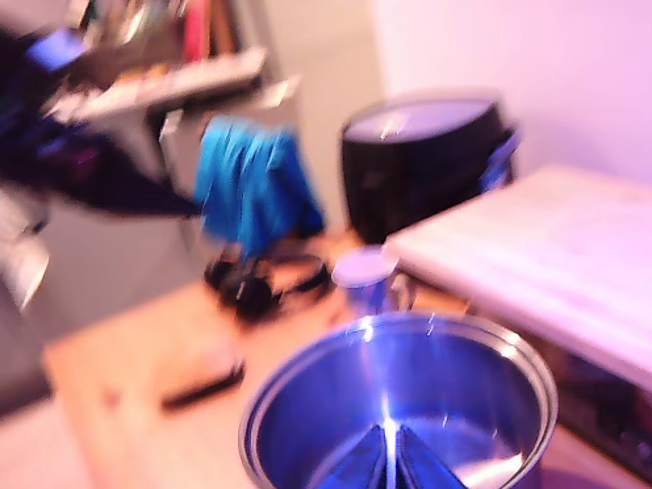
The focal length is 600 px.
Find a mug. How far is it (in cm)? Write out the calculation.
Position in the image: (376, 289)
Edge pixels: (348, 299), (395, 271)
Size in pixels = sqrt((395 - 348)**2 + (299 - 271)**2) = 55 px
True size ~ 7.1 cm
Depth = focal length * true size / size in pixels = 600 * 7.1 / 55 = 77.5 cm
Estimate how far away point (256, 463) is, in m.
0.428
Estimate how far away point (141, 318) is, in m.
0.895
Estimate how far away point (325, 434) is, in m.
0.582
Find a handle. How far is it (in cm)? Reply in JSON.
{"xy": [402, 289], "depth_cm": 76.8}
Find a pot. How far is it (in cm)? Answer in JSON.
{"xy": [460, 380], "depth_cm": 56.9}
